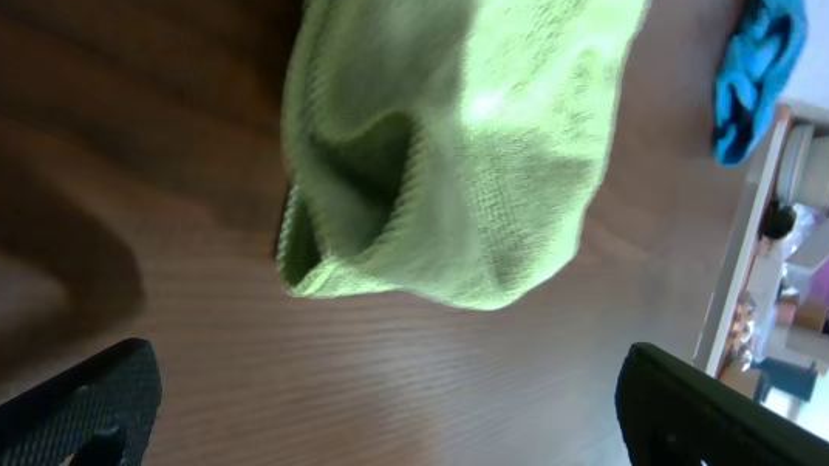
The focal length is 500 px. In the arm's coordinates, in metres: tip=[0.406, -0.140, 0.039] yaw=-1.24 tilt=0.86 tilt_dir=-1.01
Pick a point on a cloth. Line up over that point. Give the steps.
Cloth: pixel (474, 14)
Where the gripper would land: (233, 285)
Error right in the picture ≈ 0.045 m
Error up in the picture ≈ 0.065 m
Picture right, in the arm's axes = (cos(yaw), sin(yaw)) = (cos(-1.24), sin(-1.24)) = (0.325, -0.946)
Picture up, in the arm's axes = (-sin(yaw), cos(yaw)) = (0.946, 0.325)
Move = error right · picture right + error up · picture up = 0.045 · (0.325, -0.946) + 0.065 · (0.946, 0.325) = (0.076, -0.021) m
Goal = tip + move = (0.406, -0.140) + (0.076, -0.021) = (0.482, -0.161) m
Distance to move = √(0.076² + (-0.021)²) = 0.079 m
Already lined up (within 0.02 m)? 0.079 ≥ 0.02, so no
